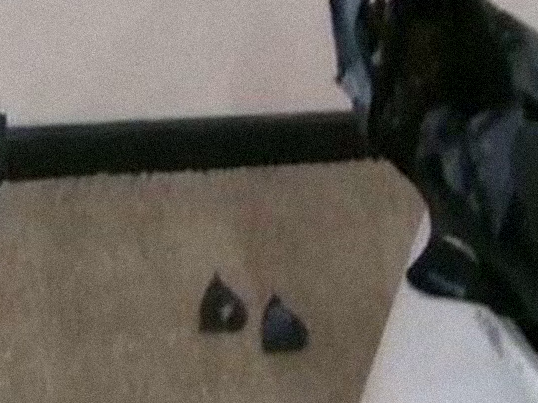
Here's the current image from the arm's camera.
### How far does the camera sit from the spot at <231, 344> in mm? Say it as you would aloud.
Five hundred ninety-five millimetres.

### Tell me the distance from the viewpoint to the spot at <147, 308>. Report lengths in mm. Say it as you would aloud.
Five hundred ninety-one millimetres.

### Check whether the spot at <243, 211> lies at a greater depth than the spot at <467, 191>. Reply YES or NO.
YES.

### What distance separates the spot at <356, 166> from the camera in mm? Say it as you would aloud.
Seven hundred fifty-six millimetres.

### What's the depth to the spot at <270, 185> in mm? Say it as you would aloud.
Seven hundred eight millimetres.

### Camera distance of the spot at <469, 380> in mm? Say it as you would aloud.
Three hundred thirty-eight millimetres.

